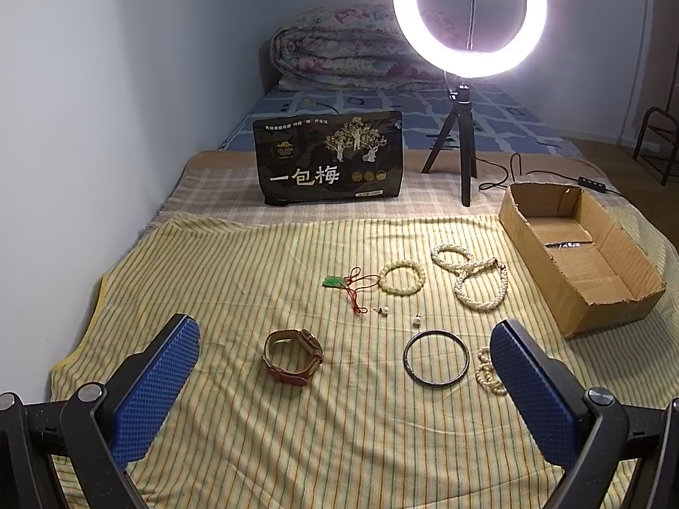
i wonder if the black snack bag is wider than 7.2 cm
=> yep
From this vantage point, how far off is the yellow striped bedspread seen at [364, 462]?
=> 24.9 cm
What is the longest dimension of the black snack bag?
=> 23.3 cm
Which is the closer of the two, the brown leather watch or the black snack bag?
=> the brown leather watch
